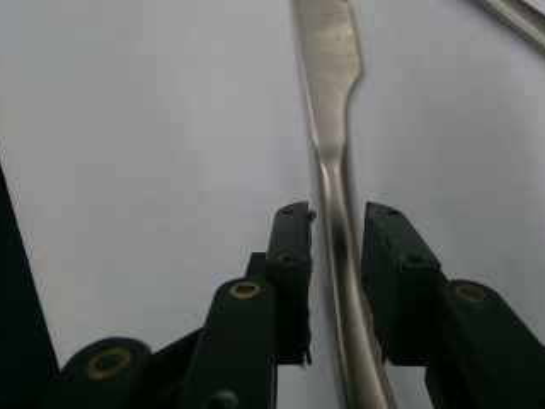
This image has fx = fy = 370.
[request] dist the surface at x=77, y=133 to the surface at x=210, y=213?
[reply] about 0.054 m
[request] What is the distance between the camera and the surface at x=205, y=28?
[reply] about 0.131 m
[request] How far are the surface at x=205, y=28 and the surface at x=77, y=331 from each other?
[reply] about 0.114 m
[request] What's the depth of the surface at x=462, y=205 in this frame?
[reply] about 0.124 m
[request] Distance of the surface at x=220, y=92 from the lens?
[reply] about 0.130 m
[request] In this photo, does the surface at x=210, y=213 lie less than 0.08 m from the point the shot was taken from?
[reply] no
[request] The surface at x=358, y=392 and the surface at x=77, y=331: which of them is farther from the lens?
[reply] the surface at x=77, y=331
